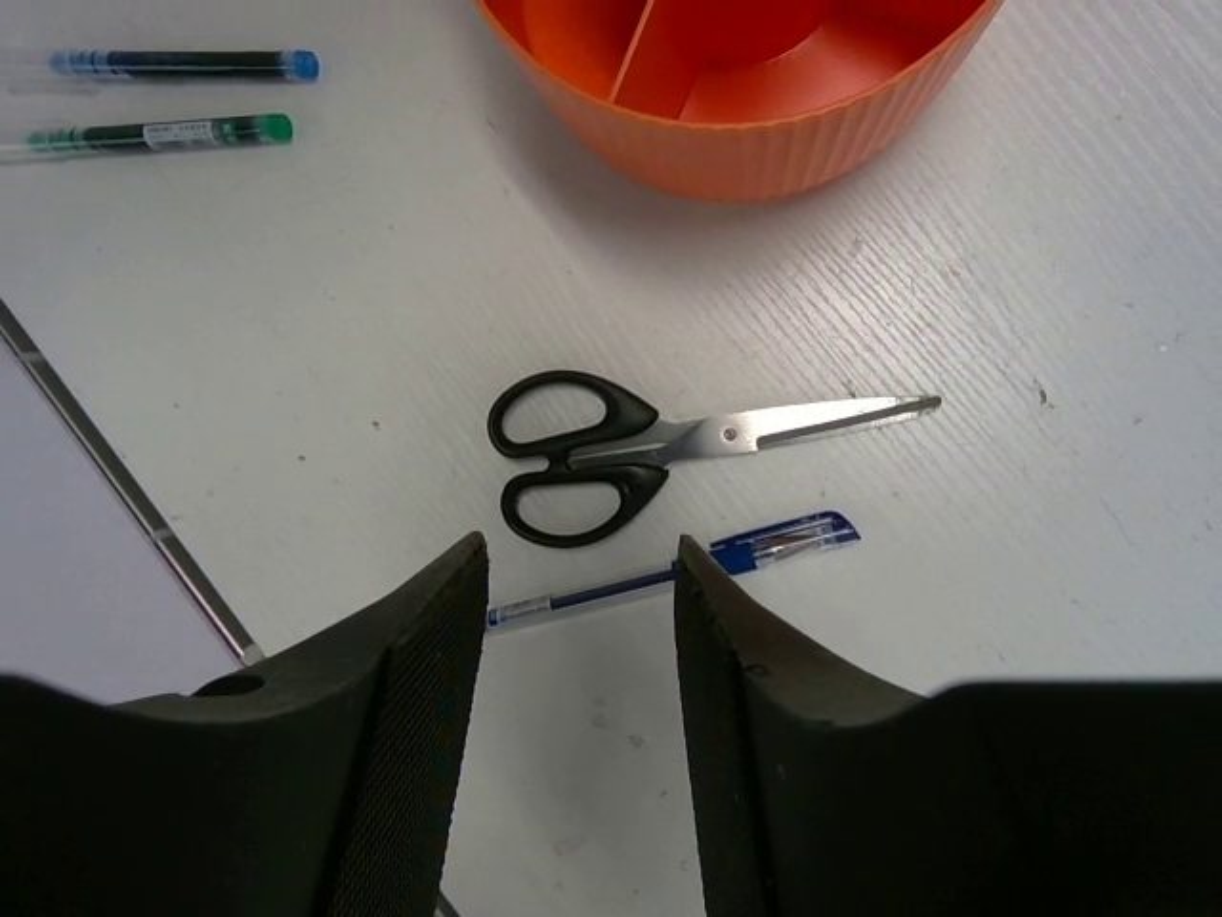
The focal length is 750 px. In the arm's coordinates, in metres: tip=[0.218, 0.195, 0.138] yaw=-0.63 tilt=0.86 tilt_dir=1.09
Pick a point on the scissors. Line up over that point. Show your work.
Scissors: pixel (625, 453)
Spot straight below the gripper: (654, 502)
Gap right in the picture ≈ -0.011 m
Gap up in the picture ≈ 0.017 m
Picture right, in the arm's axes = (cos(yaw), sin(yaw)) = (cos(-0.63), sin(-0.63)) = (0.808, -0.589)
Picture up, in the arm's axes = (-sin(yaw), cos(yaw)) = (0.589, 0.808)
Move = gap right * picture right + gap up * picture up = -0.011 * (0.808, -0.589) + 0.017 * (0.589, 0.808) = (0.001, 0.020) m
Target = tip + move = (0.218, 0.195) + (0.001, 0.020) = (0.219, 0.215) m
Distance to move = sqrt(0.001^2 + 0.020^2) = 0.02002 m
Lined up to begin with (within 0.02 m)? 0.02002 >= 0.02, so no
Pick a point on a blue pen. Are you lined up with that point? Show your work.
Blue pen: pixel (745, 553)
Spot straight below the gripper: (654, 502)
Gap right in the picture ≈ 0.032 m
Gap up in the picture ≈ -0.017 m
Picture right, in the arm's axes = (cos(yaw), sin(yaw)) = (cos(-0.63), sin(-0.63)) = (0.808, -0.589)
Picture up, in the arm's axes = (-sin(yaw), cos(yaw)) = (0.589, 0.808)
Move = gap right * picture right + gap up * picture up = 0.032 * (0.808, -0.589) + (-0.017) * (0.589, 0.808) = (0.016, -0.033) m
Target = tip + move = (0.218, 0.195) + (0.016, -0.033) = (0.234, 0.162) m
Distance to move = sqrt(0.016^2 + (-0.033)^2) = 0.037 m
Lined up (within 0.02 m)? 0.037 >= 0.02, so no
